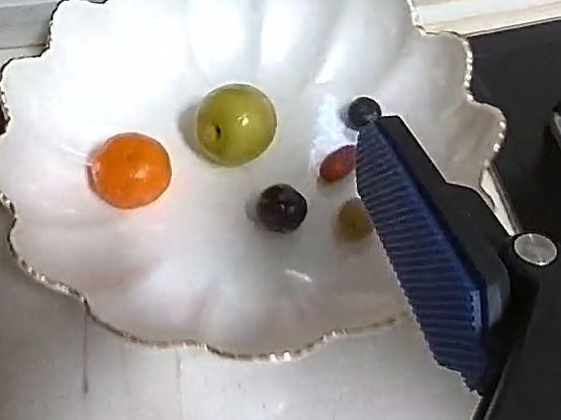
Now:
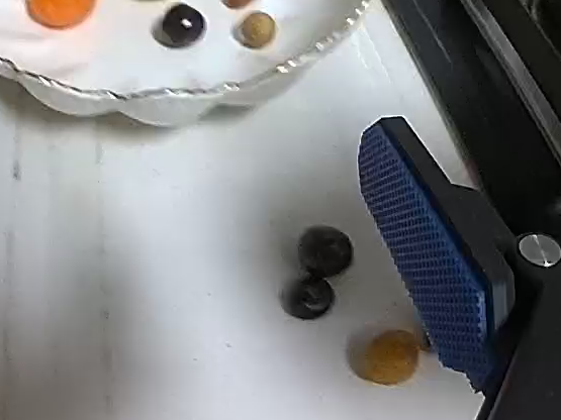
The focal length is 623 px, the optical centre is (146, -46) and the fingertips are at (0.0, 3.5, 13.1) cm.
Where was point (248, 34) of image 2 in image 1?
[345, 225]
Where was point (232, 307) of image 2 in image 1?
out of view
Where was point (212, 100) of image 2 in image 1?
[306, 313]
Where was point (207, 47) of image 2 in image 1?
[298, 239]
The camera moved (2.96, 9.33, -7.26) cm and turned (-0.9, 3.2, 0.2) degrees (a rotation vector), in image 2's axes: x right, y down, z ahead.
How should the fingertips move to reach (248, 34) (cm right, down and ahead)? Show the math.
In image 1: (345, 225)
Lens distortion: too large to triangulate
Estimated depth: about 38.5 cm
Right of the camera = (x - centre x) * depth / focal length = (248 - 146) * 38.5 / 623 = 6.3 cm
Down from the camera = (y - centre y) * depth / focal length = (34 - (-46)) * 38.5 / 623 = 4.9 cm
Offset = (right, down, depth) - fingertips = (6.3, 4.9, 38.5) - (0.0, 3.5, 13.1) = (6.3, 1.4, 25.4) cm
If I closed now, would that point be between the fingertips? no
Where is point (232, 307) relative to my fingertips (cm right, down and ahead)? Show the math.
In image 1: out of view, so can't triangulate
Estimated depth: about 26.3 cm
Right of the camera: about 4.1 cm
Down from the camera: about 17.0 cm
Offset = (right, down, depth) - fingertips = (4.1, 17.0, 26.3) - (0.0, 3.5, 13.1) = (4.1, 13.5, 13.2) cm
If I closed now, would that point be between the fingertips? no
